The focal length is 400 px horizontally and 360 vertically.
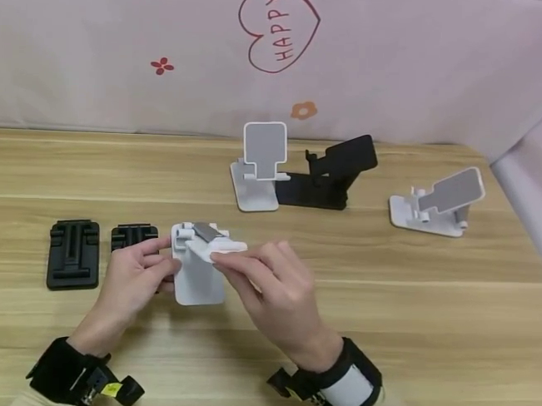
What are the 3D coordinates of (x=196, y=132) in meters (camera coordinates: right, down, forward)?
(-0.139, -0.148, 0.735)

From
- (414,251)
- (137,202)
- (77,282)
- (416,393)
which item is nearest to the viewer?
(77,282)

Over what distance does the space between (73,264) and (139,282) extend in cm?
16.3

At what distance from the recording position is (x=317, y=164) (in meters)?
0.653

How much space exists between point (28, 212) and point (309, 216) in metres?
0.447

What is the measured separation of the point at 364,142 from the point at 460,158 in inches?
12.41

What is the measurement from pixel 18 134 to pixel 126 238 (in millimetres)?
324

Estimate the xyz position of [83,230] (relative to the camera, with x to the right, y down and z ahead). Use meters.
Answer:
(-0.268, 0.044, 0.531)

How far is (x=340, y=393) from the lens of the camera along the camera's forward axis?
1.258 ft

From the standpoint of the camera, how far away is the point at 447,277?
67.0cm

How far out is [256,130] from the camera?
604mm

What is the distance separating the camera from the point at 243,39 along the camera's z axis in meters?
0.575

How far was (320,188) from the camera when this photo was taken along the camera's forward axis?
0.675 metres

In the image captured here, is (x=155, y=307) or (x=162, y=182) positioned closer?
(x=155, y=307)

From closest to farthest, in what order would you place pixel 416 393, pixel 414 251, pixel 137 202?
1. pixel 416 393
2. pixel 137 202
3. pixel 414 251

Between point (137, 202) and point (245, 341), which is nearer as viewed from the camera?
point (245, 341)

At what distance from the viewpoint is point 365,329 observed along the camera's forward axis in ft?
1.900

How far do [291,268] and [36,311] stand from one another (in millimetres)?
346

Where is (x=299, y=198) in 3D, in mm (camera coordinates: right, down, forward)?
(44, -8, 680)

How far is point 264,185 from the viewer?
67.8 cm

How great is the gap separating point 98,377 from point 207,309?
0.655 ft

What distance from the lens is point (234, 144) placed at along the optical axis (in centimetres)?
74.6
